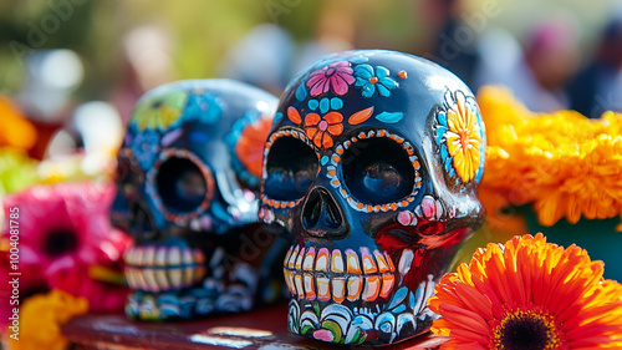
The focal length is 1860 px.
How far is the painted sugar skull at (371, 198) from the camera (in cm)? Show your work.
Opposite edges: (371, 50), (373, 346)
Actual size: about 12.8 cm
Apparent size = sqrt((373 - 371)^2 + (346 - 50)^2) = 296 px
Distance = focal length * actual size / apparent size = 1860 * 12.8 / 296 = 80.4 cm
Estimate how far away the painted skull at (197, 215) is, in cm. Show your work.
Opposite edges: (197, 79), (197, 316)
Actual size: about 11.4 cm
Apparent size = 316 - 79 = 237 px
Distance = focal length * actual size / apparent size = 1860 * 11.4 / 237 = 89.5 cm
